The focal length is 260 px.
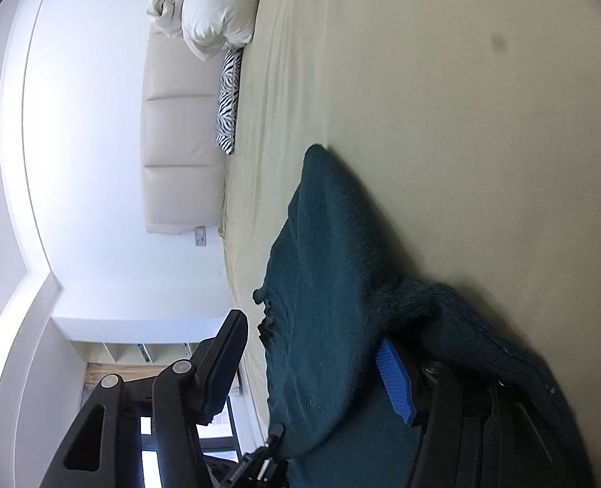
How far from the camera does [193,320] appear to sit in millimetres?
2407

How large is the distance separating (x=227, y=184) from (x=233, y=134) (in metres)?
0.424

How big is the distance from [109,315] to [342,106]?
9.641ft

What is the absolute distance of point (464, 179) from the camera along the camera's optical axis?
79 mm

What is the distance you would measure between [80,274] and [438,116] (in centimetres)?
301.2

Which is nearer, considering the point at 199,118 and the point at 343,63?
the point at 343,63

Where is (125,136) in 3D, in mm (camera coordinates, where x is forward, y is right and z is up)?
(1474, -1274, 789)

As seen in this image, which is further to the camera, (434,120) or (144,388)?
(434,120)

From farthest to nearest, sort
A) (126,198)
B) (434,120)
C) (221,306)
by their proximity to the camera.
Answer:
(221,306) > (126,198) > (434,120)

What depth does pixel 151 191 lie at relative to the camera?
5.348ft

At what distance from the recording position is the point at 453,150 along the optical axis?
0.082 meters

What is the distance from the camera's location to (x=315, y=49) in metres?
0.196

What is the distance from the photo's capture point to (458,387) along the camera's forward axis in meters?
0.063

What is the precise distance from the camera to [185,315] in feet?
7.682

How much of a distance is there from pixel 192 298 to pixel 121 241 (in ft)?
2.983

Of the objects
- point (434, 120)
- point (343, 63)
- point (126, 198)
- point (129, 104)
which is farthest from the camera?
point (126, 198)

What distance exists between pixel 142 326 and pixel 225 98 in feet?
7.727

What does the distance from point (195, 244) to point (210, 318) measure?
0.777 metres

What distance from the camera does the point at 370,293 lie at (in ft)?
0.347

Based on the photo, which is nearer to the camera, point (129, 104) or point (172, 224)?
point (129, 104)

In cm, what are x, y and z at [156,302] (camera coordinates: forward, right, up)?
(231.0, -144.5, -57.6)

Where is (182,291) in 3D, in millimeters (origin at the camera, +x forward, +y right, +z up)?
(2425, -1191, -470)

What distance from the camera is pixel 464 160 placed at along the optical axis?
78 mm
